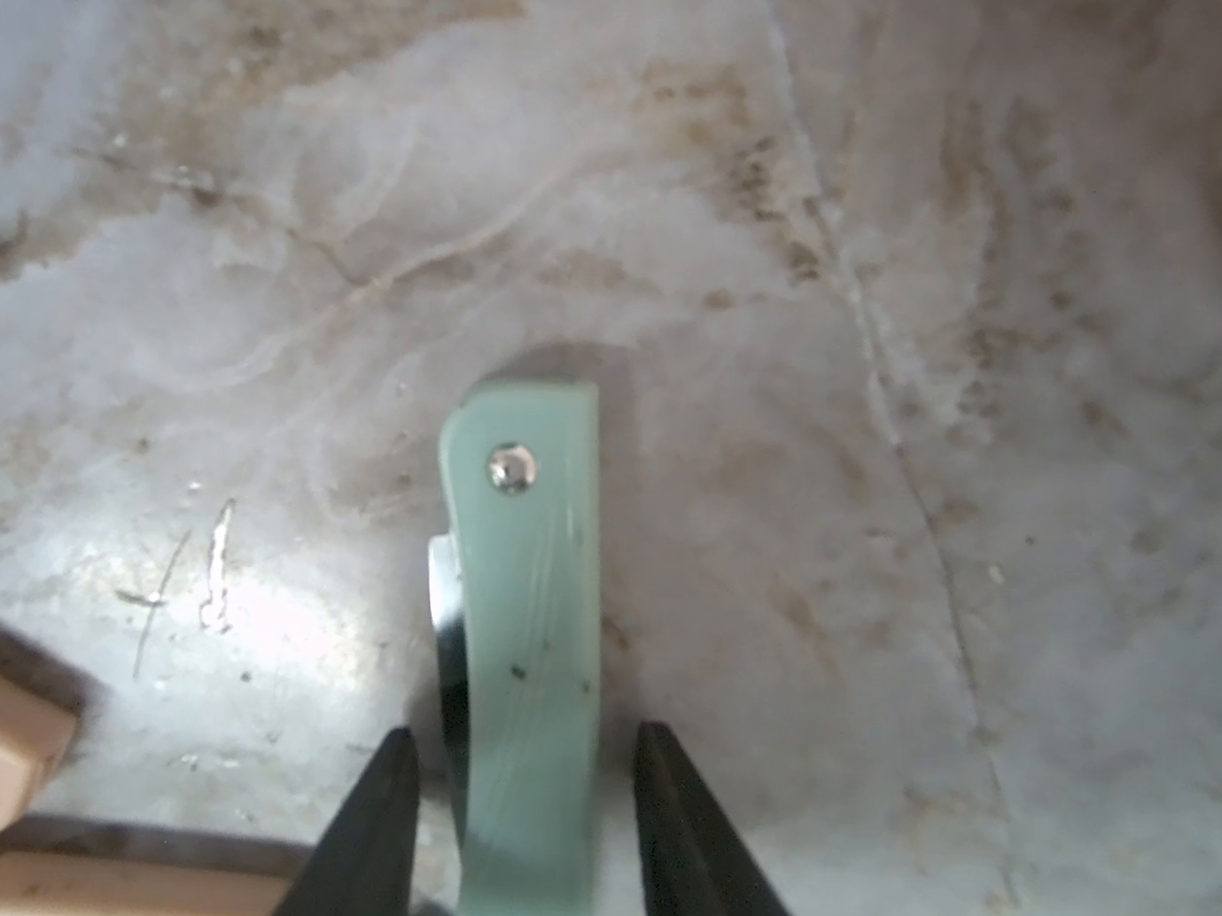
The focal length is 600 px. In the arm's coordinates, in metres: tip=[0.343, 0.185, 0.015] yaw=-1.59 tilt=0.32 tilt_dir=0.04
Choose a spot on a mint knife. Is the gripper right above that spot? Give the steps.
Mint knife: pixel (525, 627)
Spot straight below the gripper: (532, 759)
Error right in the image: about -0.001 m
Error up in the image: about 0.025 m
Image right, in the arm's axes = (cos(yaw), sin(yaw)) = (cos(-1.59), sin(-1.59)) = (-0.019, -1.000)
Image up, in the arm's axes = (-sin(yaw), cos(yaw)) = (1.000, -0.019)
Move = error right * image right + error up * image up = -0.001 * (-0.019, -1.000) + 0.025 * (1.000, -0.019) = (0.025, 0.001) m
Goal = tip + move = (0.343, 0.185) + (0.025, 0.001) = (0.368, 0.186) m
Length of the move = sqrt(0.025^2 + 0.001^2) = 0.025 m
Lined up (within 0.02 m)? 0.025 >= 0.02, so no
